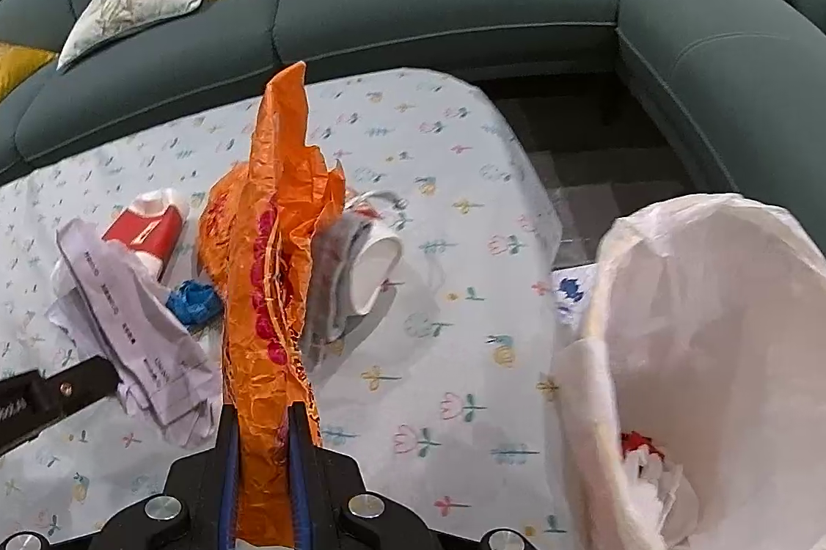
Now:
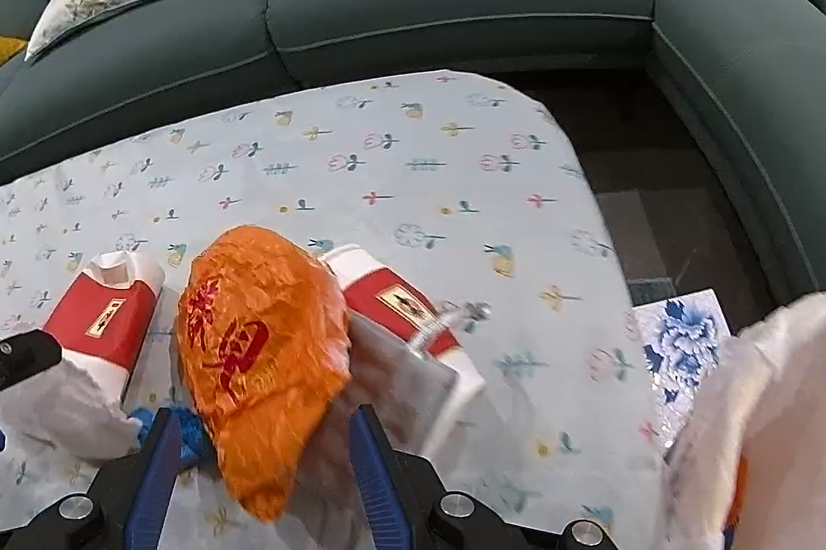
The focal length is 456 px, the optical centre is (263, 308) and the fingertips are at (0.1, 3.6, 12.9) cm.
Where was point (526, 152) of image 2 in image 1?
[455, 119]
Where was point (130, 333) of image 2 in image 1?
[163, 241]
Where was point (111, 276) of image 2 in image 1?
[150, 208]
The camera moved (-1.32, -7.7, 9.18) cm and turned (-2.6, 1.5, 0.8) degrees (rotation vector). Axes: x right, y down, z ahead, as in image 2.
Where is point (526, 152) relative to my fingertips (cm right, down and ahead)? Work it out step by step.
Same point in image 1: (455, 119)
Lens distortion: too large to triangulate
Depth by eye ≈ 23.3 cm
Right of the camera ≈ 16.0 cm
Down from the camera ≈ -9.5 cm
From the fingertips = (right, down, depth) - fingertips = (16.0, -9.5, 23.3) - (0.1, 3.6, 12.9) = (15.9, -13.1, 10.4) cm
Would the fingertips close on that exact spot? no
